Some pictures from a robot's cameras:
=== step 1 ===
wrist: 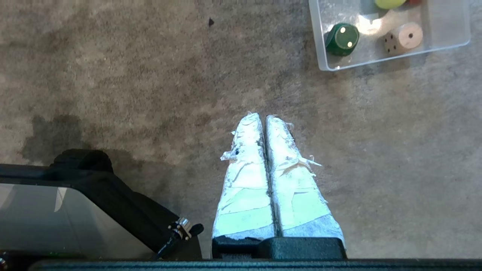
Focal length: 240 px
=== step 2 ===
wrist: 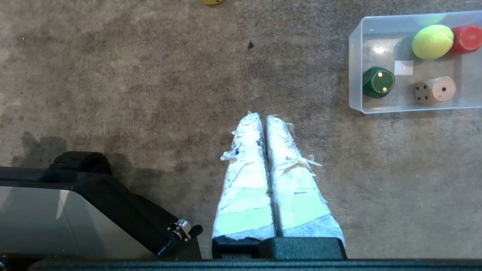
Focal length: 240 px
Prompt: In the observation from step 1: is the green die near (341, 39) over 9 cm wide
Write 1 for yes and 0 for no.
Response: 0

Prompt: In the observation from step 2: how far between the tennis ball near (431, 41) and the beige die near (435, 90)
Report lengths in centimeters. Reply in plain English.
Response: roughly 9.4 cm

